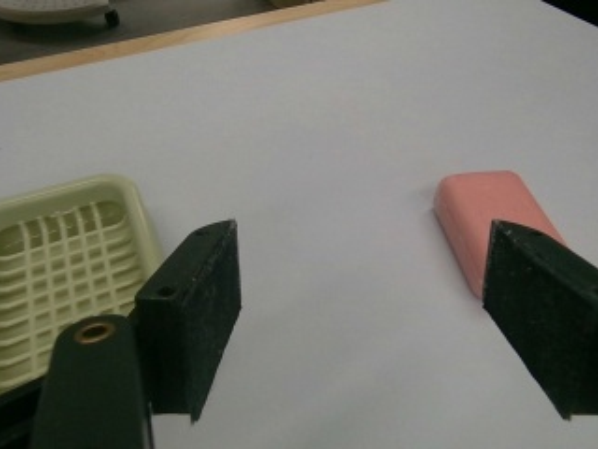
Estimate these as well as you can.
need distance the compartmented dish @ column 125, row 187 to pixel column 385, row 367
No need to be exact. Not visible.
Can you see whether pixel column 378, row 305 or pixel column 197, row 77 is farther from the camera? Pixel column 197, row 77.
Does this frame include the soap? Yep.
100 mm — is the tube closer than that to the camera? No tube in this image.
